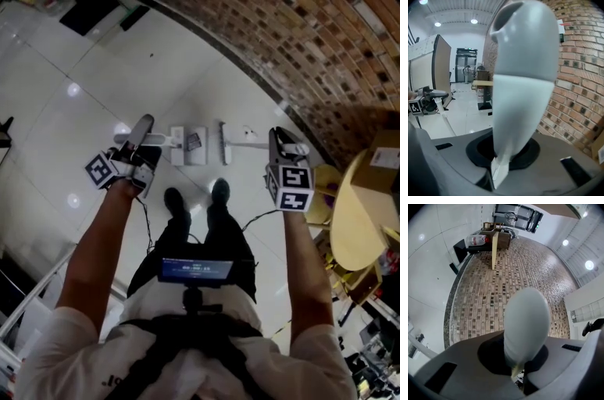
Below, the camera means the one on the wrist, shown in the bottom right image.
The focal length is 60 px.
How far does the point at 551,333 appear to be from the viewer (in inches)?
30.46

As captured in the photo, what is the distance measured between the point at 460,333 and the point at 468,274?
3.327ft

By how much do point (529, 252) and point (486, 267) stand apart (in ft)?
6.00

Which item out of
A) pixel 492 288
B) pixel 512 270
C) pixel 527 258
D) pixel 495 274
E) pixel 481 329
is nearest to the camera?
pixel 481 329

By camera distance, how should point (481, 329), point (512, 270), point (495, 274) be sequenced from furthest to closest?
point (512, 270), point (495, 274), point (481, 329)

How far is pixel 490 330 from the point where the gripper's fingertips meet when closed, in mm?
706

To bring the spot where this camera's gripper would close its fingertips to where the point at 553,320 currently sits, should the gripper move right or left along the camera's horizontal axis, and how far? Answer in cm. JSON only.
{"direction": "right", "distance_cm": 86.7}

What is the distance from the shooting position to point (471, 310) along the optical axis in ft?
2.45

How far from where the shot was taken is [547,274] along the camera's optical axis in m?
1.34

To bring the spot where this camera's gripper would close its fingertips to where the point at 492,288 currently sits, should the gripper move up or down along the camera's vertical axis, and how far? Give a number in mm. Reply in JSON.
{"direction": "up", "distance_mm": 263}

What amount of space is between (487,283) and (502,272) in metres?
0.38

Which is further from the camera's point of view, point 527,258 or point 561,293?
point 527,258

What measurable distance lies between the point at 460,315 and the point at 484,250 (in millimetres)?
1203

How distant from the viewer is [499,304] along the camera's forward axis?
0.84 metres

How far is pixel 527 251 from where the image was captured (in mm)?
1706

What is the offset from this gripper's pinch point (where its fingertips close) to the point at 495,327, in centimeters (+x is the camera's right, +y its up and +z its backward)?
(-15.3, -28.8, -61.3)

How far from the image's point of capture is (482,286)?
2.926 ft

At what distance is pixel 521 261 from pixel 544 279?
0.78m

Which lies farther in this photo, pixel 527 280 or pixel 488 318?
pixel 527 280

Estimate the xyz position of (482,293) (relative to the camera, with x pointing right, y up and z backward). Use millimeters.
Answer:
(-361, 131, -856)

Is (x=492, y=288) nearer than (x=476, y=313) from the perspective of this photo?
No

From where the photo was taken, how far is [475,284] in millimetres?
890

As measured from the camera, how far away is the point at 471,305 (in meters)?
0.77

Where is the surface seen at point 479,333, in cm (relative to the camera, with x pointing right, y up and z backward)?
(-35.2, -40.6, -66.6)

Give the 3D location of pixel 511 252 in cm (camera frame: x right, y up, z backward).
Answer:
(14.6, 154.9, -144.7)

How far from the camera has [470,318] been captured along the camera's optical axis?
0.71m

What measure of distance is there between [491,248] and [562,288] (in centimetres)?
210.5
